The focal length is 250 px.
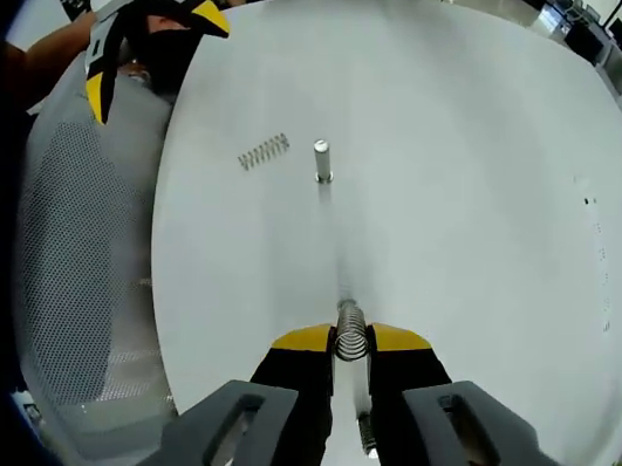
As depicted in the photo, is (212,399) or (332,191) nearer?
(212,399)

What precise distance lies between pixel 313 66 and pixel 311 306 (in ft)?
0.927

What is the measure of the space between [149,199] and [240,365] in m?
0.217

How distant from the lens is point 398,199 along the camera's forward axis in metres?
0.219

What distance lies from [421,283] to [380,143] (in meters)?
0.144

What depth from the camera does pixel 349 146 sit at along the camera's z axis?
236mm

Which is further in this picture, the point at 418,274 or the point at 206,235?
the point at 206,235

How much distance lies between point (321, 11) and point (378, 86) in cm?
22.8

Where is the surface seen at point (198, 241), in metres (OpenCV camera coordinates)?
(-0.112, 0.010, 0.229)

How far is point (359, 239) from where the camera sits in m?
0.215

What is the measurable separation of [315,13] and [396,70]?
205mm

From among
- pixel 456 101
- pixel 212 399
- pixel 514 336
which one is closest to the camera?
pixel 212 399

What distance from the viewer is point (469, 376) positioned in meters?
0.175

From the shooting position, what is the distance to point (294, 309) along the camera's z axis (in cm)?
20.7

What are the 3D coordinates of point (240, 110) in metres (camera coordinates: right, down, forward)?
(-0.087, -0.142, 0.261)

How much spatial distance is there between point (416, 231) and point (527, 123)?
261 mm

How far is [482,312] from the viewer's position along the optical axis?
7.40 inches

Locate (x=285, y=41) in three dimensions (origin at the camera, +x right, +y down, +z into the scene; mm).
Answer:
(-48, -280, 288)

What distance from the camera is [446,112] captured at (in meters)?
0.238

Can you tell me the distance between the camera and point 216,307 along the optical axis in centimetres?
21.4

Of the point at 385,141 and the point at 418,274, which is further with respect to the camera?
the point at 385,141

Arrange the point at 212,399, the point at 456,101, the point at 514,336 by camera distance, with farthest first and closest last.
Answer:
1. the point at 456,101
2. the point at 514,336
3. the point at 212,399

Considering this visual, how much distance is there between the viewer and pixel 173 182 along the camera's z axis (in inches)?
9.81
